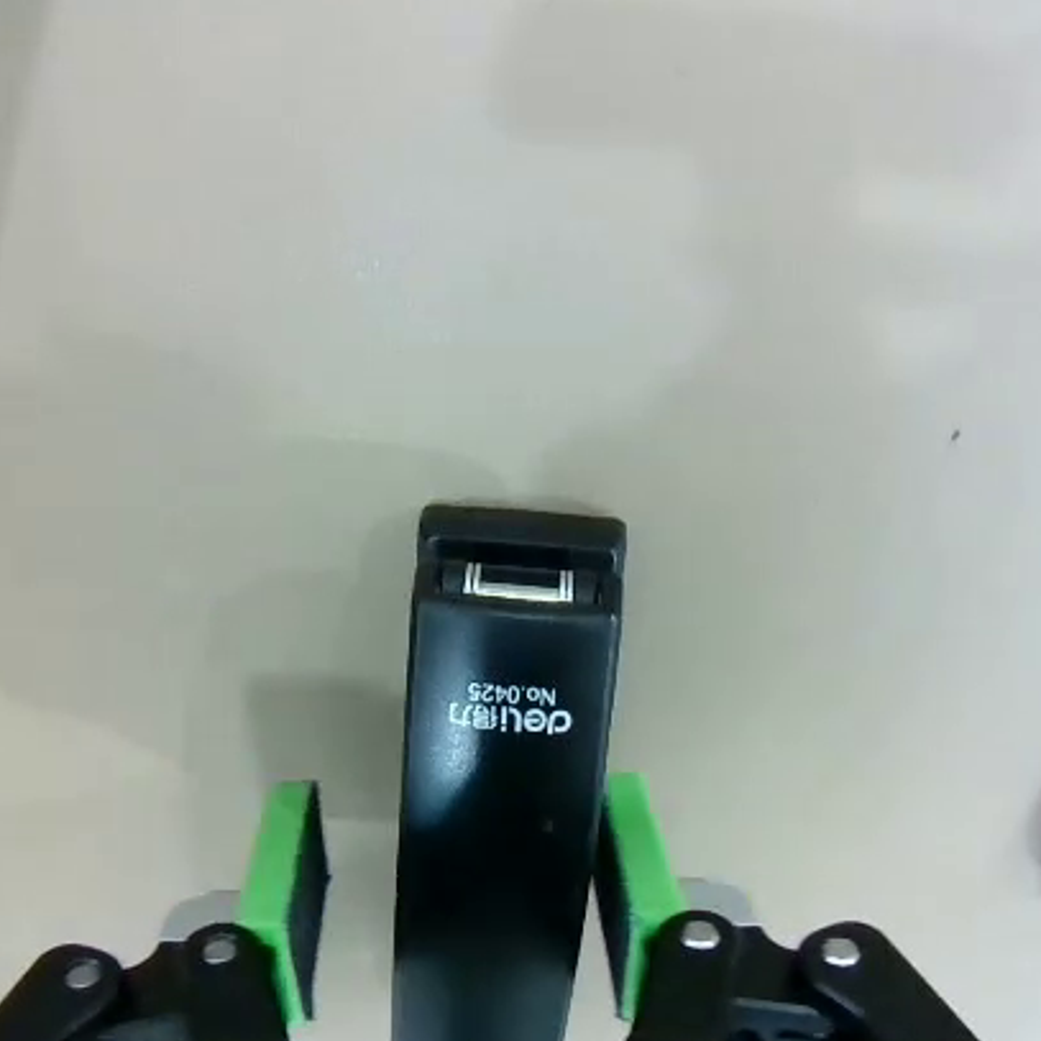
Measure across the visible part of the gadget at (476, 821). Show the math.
Real span ≈ 2.7 cm
Opposite edges: (399, 816), (599, 829)
Span in the image = √((599 - 399)² + (829 - 816)²) = 200 px
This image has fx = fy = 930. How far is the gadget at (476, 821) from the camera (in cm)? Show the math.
Distance = focal length × real span / span in the image = 930 × 2.7 / 200 = 12.6 cm
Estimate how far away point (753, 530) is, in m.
0.142
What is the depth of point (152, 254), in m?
0.133
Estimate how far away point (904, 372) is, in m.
0.128
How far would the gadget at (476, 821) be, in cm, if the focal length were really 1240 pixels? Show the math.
Distance = focal length × real span / span in the image = 1240 × 2.7 / 200 = 16.7 cm
